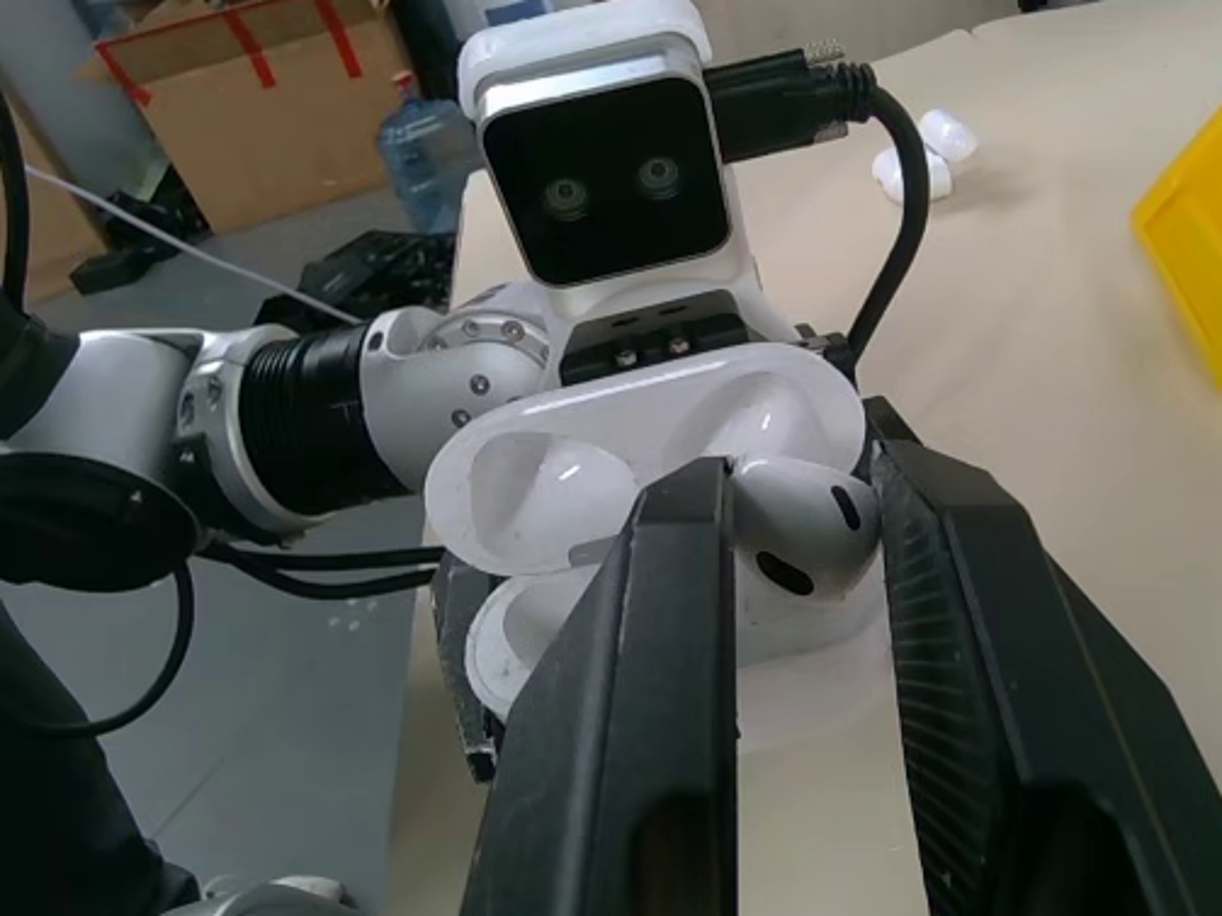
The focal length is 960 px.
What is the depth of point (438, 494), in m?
0.11
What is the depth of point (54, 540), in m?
0.28
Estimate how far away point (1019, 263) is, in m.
0.45
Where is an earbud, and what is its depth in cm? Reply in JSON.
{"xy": [807, 523], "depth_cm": 9.8}
